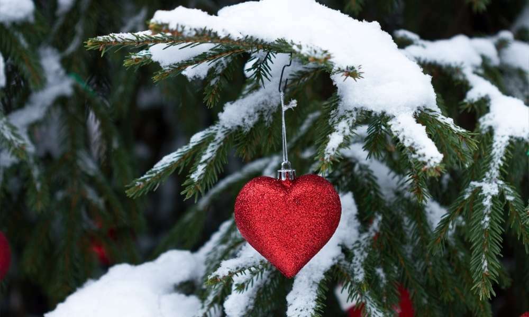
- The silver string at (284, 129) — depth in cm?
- 55.8 cm
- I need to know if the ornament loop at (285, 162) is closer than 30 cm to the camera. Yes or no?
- No
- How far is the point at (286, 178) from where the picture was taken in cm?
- 55.7 cm
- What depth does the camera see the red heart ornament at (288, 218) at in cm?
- 54.5 cm
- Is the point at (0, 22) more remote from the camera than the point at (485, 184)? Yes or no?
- Yes
